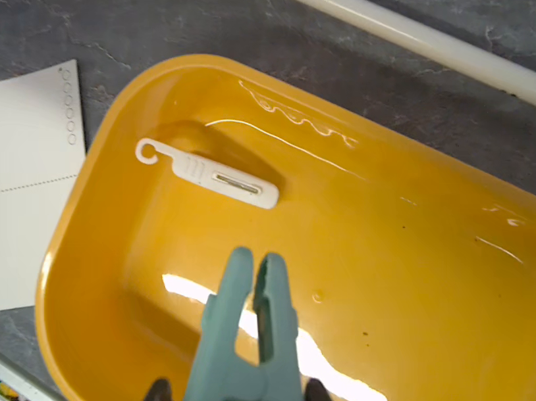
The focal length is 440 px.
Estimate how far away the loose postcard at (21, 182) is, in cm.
26.9
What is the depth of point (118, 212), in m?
0.237
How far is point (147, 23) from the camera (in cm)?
27.8
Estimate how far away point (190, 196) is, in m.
0.260
